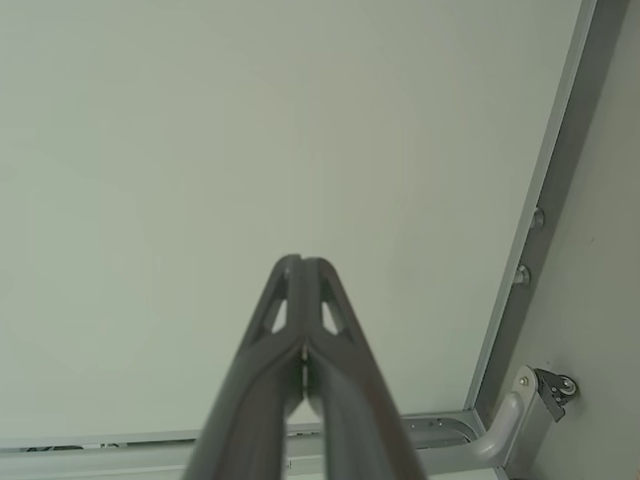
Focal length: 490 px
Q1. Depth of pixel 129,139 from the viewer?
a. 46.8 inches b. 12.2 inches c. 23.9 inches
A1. c.

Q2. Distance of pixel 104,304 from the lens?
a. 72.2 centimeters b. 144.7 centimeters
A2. a.

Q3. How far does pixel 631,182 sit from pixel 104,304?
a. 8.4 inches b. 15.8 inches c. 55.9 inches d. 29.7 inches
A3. d.

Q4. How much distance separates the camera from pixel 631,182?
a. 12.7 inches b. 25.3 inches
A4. b.

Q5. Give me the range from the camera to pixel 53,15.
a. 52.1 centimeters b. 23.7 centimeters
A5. a.

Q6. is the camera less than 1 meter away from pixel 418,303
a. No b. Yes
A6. b.

